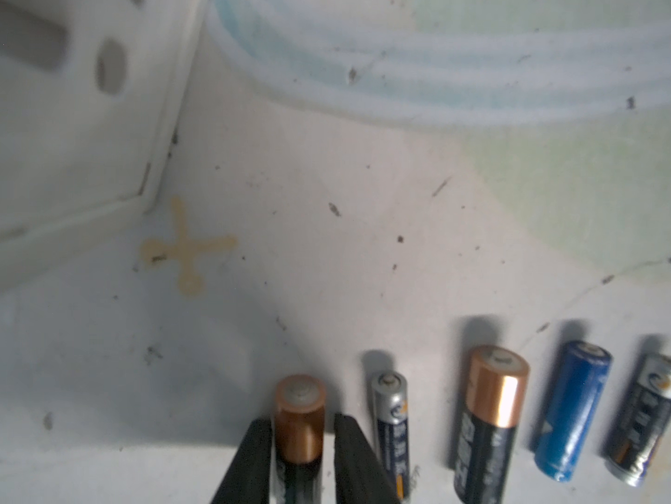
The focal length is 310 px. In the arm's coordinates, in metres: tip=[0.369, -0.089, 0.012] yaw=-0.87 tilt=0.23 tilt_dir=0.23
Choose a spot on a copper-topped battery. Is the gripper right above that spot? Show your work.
Copper-topped battery: pixel (298, 410)
Going straight down, the gripper lands at: (305, 414)
Gap right in the image ≈ -0.003 m
Gap up in the image ≈ 0.012 m
Image right, in the arm's axes = (cos(yaw), sin(yaw)) = (cos(-0.87), sin(-0.87)) = (0.645, -0.764)
Image up, in the arm's axes = (-sin(yaw), cos(yaw)) = (0.764, 0.645)
Move = gap right × image right + gap up × image up = -0.003 × (0.645, -0.764) + 0.012 × (0.764, 0.645) = (0.007, 0.010) m
Goal = tip + move = (0.369, -0.089) + (0.007, 0.010) = (0.376, -0.079) m
Length of the move = √(0.007² + 0.010²) = 0.012 m
Lined up (within 0.02 m)? 0.012 < 0.02, so yes
